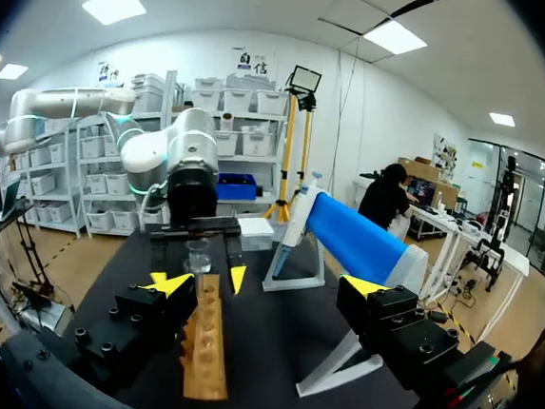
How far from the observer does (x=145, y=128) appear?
1.881 metres

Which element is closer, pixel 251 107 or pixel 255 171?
pixel 251 107

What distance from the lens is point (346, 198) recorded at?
2838mm

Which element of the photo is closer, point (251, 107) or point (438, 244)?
point (251, 107)

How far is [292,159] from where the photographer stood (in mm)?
2450

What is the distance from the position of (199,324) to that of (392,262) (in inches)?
10.93

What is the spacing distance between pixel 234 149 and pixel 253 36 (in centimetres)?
163.7

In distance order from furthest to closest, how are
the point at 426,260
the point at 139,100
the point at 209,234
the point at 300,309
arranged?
the point at 139,100 → the point at 300,309 → the point at 209,234 → the point at 426,260

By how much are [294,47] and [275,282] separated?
2740 millimetres

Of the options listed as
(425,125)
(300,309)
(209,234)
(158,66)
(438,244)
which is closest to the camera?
(209,234)

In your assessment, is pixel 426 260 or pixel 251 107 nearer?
pixel 426 260

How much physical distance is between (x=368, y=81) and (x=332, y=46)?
768 mm

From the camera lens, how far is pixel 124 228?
71.53 inches

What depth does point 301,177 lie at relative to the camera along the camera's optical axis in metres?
2.102

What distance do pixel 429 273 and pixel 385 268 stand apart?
7.914 feet

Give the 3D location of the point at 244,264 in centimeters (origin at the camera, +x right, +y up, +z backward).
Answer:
(-3.6, -7.9, -25.4)

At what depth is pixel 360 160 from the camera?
2708 millimetres

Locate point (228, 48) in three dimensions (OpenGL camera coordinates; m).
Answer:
(-0.524, 1.914, -1.880)

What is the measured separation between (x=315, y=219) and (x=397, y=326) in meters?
0.294

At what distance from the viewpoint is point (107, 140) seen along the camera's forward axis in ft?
4.899

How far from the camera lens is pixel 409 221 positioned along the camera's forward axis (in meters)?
1.508

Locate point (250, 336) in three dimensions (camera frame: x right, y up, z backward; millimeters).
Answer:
(-41, -256, -329)

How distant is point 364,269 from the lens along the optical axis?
0.204m
